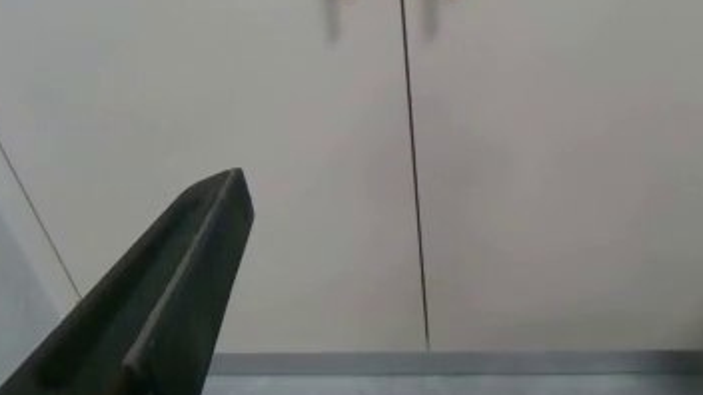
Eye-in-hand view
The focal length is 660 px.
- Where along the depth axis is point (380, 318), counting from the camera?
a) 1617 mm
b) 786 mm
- b
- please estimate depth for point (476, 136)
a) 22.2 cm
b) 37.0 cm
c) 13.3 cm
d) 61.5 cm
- d
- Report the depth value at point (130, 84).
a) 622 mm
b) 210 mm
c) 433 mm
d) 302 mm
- a
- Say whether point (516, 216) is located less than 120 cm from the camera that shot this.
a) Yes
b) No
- a
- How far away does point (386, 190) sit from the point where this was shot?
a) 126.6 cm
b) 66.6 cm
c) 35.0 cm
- b
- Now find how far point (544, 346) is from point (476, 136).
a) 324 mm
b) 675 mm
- a
